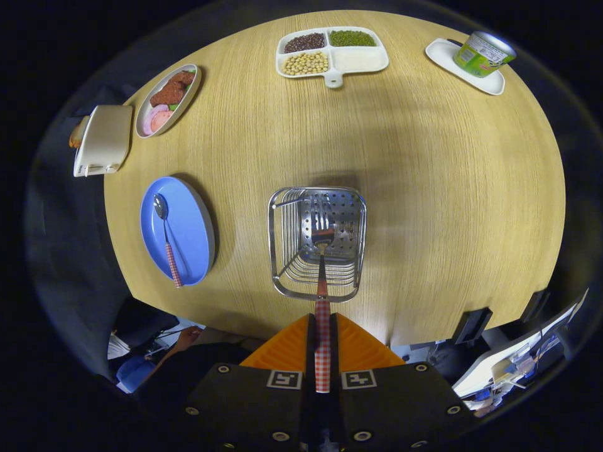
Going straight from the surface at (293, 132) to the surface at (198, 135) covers 0.168 metres.
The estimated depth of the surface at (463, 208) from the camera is 0.195 metres.
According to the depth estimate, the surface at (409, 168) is 0.206 metres from the camera.
